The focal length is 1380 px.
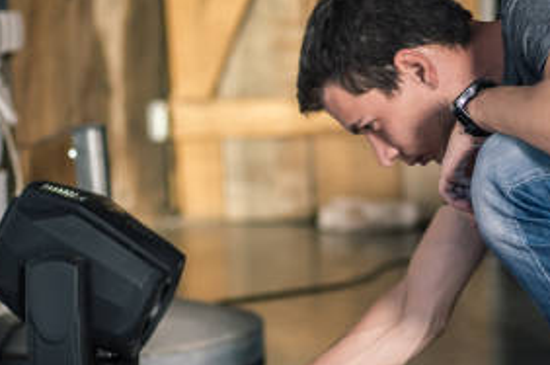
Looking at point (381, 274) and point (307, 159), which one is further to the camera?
point (307, 159)

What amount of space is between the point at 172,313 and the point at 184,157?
2.04 meters

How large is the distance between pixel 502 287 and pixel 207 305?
93cm

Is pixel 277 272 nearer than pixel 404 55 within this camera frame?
No

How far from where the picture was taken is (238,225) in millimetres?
4915

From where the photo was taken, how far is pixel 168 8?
492cm

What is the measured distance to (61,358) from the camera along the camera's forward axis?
6.44ft

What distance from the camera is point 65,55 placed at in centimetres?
433

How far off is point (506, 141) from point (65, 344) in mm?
678

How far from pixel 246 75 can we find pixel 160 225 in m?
0.61

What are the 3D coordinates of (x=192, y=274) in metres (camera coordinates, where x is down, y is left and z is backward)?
(0.27, 0.24, -4.03)

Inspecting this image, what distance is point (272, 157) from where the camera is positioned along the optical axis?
498cm

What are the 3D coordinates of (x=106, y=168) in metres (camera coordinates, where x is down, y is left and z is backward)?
(-0.03, 0.32, -2.70)

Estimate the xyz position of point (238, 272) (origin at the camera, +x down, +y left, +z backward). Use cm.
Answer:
(26, 10, -402)

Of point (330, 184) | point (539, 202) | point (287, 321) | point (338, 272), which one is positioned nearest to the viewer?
point (539, 202)

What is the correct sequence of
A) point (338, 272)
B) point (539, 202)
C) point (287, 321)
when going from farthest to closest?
point (338, 272) > point (287, 321) > point (539, 202)

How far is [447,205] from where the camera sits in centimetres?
198

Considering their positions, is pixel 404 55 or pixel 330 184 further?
pixel 330 184

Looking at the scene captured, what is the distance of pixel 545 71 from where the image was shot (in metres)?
1.60

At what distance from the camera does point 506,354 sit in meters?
2.91

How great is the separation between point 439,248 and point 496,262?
204cm

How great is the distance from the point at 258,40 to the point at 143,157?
601mm

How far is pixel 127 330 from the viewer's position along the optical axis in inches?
76.7
